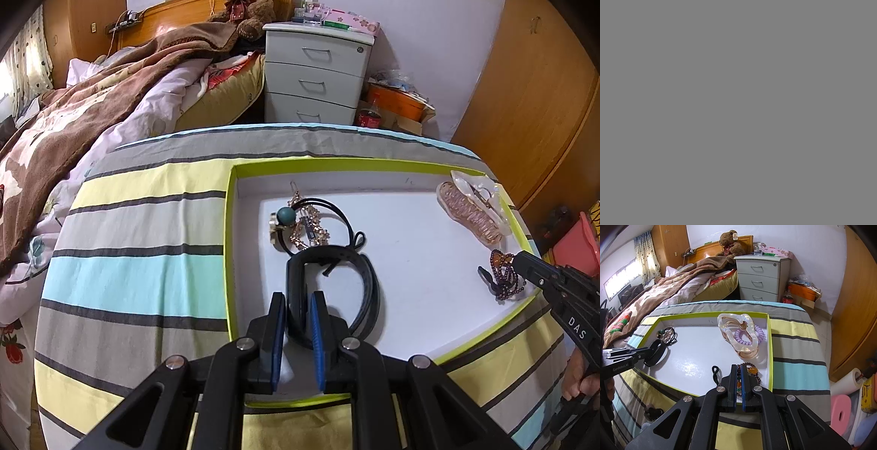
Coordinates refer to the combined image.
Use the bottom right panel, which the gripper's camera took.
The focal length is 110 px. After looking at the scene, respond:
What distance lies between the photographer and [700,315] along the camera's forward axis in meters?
0.209

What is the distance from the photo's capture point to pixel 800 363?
145mm

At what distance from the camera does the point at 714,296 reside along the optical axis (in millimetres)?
787

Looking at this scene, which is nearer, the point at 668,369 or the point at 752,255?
the point at 668,369

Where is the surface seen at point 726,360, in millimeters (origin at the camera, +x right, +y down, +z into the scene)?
(-18, 30, 164)

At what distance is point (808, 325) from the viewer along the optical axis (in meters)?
0.197

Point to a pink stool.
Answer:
[842, 410]

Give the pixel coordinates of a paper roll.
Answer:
(849,381)

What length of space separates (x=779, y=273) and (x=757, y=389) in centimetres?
83.4

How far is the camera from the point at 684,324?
9.09 inches

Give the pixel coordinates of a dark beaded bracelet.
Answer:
(752,370)

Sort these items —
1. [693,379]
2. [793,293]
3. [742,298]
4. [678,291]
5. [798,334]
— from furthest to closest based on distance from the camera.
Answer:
[742,298] > [793,293] > [678,291] > [798,334] > [693,379]

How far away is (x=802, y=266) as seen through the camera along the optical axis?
746 mm

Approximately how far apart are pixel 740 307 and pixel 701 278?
2.137ft

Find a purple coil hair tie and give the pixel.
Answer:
[759,335]

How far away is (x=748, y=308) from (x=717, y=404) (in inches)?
9.05

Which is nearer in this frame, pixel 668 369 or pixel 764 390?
pixel 764 390

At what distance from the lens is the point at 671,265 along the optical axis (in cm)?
130.5

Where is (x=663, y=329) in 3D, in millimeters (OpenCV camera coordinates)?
(-202, -34, 240)

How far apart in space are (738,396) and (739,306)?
208 mm

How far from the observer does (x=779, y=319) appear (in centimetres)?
21.7
